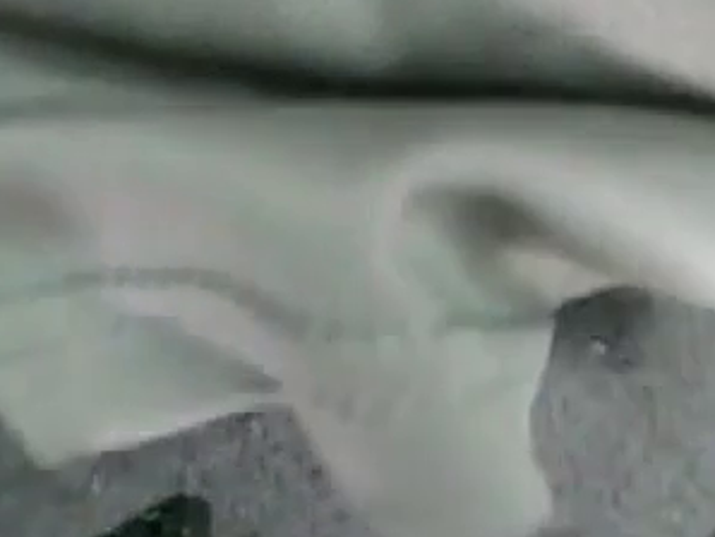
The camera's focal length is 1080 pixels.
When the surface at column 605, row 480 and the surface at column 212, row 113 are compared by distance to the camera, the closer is the surface at column 212, row 113.
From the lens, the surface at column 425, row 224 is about 0.117 m away.
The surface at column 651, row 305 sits 0.134 m from the camera.
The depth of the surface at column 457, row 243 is 0.119 m.
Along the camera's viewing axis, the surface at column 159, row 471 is 0.152 m out.
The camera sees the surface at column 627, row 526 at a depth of 0.150 m.
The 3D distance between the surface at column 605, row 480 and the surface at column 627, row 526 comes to 0.009 m.
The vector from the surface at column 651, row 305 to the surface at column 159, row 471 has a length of 0.070 m.
